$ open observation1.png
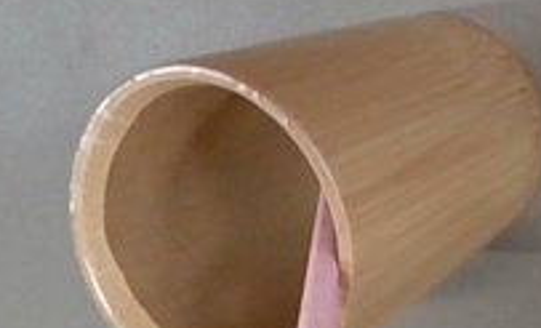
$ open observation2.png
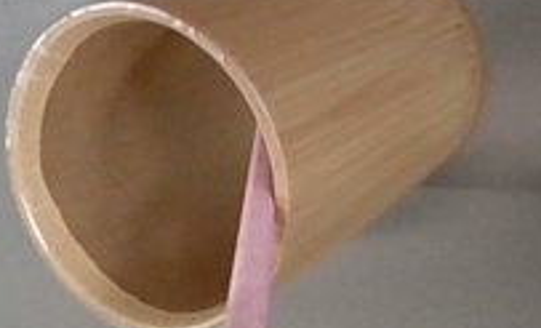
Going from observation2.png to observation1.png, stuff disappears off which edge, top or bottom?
bottom

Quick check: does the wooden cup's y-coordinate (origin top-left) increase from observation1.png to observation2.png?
no

